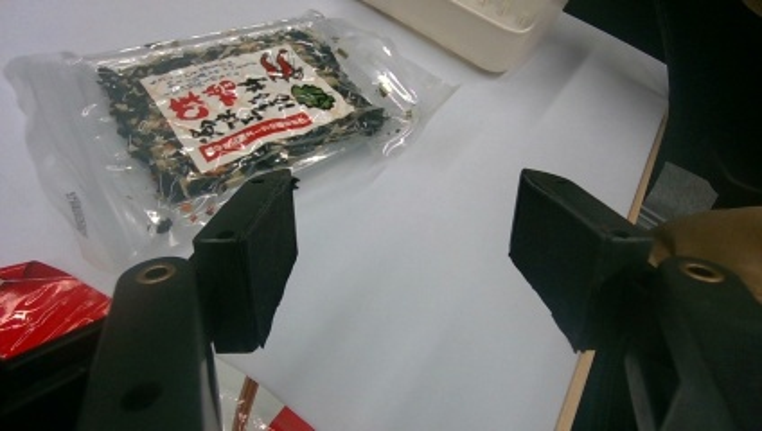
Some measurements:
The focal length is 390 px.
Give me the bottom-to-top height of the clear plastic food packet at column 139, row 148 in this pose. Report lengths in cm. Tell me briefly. It stands 2.2 cm high.
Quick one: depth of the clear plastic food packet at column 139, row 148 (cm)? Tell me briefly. It's roughly 24.1 cm from the lens.
